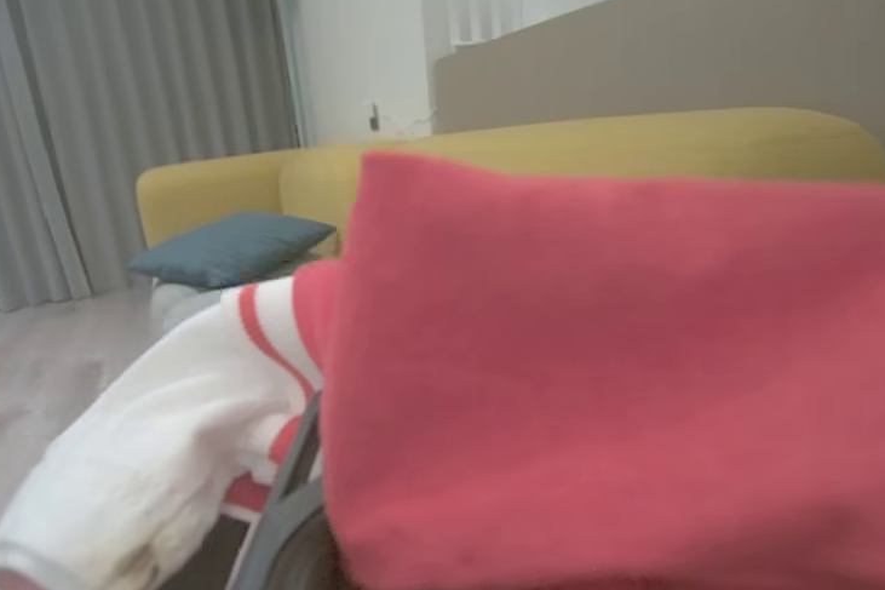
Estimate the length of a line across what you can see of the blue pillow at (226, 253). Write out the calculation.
Actual size ≈ 51.2 cm
Edges: (156, 277), (319, 223)
Size in the image = √((319 - 156)² + (277 - 223)²) = 172 px
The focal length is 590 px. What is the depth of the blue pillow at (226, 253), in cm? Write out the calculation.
Depth = focal length × actual size / size in the image = 590 × 51.2 / 172 = 175.6 cm
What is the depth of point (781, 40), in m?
0.794
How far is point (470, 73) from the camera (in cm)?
159.4
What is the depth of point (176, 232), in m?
2.749
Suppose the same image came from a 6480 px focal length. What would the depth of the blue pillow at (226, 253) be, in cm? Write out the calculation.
Depth = focal length × actual size / size in the image = 6480 × 51.2 / 172 = 1928.9 cm
